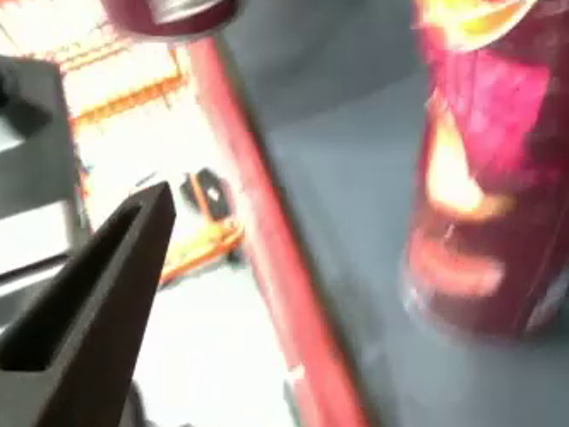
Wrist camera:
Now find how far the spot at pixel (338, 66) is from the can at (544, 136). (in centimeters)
22.6 cm
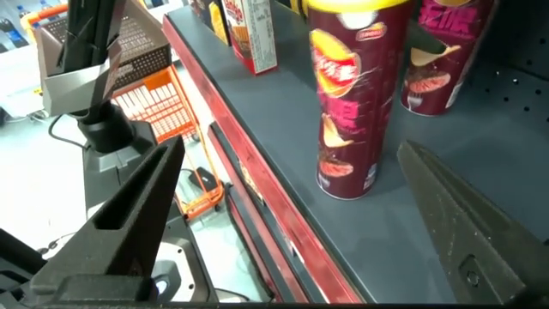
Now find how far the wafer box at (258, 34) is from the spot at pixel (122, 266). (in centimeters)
42.9 cm
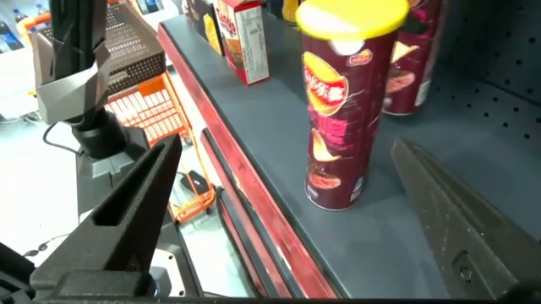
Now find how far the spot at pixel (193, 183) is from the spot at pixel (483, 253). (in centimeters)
136.4 cm
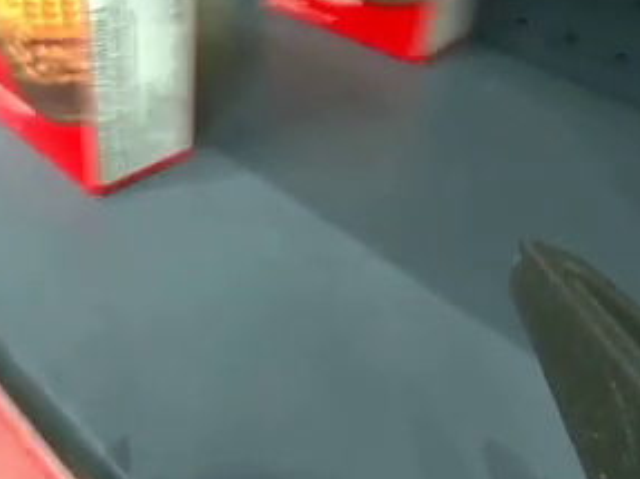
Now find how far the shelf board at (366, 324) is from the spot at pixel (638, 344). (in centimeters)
14.0 cm
